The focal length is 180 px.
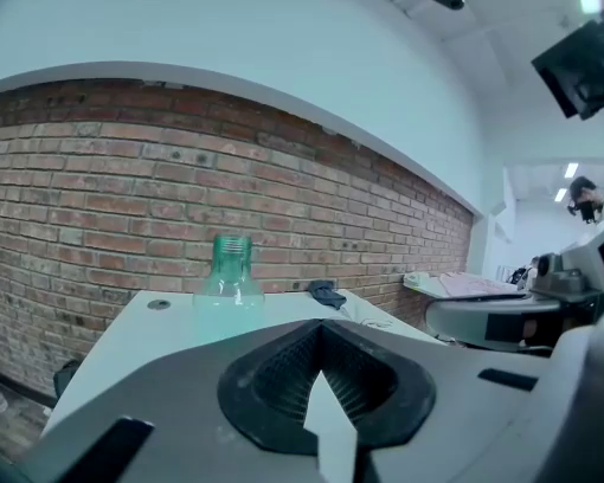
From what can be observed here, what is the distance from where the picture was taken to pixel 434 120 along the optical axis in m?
0.758

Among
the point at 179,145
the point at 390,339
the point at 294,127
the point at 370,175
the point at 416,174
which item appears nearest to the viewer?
the point at 390,339

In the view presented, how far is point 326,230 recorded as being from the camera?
0.702 meters

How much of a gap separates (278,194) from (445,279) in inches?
47.81

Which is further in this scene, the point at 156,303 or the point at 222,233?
the point at 222,233

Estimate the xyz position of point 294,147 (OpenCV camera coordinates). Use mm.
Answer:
(-32, -342, 601)

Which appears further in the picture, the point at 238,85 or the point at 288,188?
the point at 288,188

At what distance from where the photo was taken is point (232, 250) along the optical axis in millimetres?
262

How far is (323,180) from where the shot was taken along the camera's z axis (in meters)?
0.668

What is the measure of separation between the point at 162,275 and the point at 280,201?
1.481 ft

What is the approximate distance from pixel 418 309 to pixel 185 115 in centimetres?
166.9

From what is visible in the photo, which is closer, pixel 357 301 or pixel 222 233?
pixel 222 233

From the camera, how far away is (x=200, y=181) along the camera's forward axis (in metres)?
0.498

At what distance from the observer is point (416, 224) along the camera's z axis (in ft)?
3.148

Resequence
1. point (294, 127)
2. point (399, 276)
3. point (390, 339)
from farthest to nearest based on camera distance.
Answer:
1. point (399, 276)
2. point (294, 127)
3. point (390, 339)

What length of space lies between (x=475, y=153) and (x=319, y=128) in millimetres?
1671

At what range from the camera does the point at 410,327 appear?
45.8 cm

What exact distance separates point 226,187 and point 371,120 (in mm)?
578

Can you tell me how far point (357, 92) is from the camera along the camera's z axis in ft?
1.718

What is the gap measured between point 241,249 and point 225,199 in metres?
0.337

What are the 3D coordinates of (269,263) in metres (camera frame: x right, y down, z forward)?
(-0.115, 0.077, 0.624)

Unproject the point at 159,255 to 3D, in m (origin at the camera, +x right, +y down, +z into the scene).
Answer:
(-0.437, 0.044, 0.473)

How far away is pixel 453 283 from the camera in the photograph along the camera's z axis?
0.915 m
